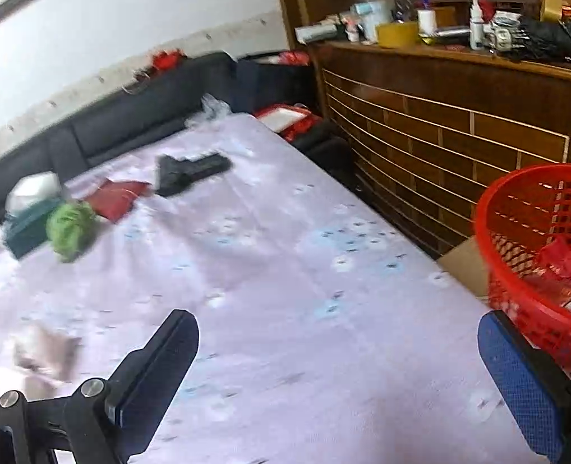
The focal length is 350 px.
Looking through the camera, the spot at column 129, row 377 is about 3.0 inches away.
The camera is separated from the spot at column 270, row 315 by 10.2 inches.
The spot at column 170, row 76 appears at a camera distance of 56.8 inches.
In camera coordinates, the spot at column 290, row 28 has a depth of 55.4 inches.
Measured from the camera, the spot at column 124, row 131 sits behind the spot at column 537, row 365 by 53.0 inches.
The range from the camera to the spot at column 283, row 343 is 9.3 inches.
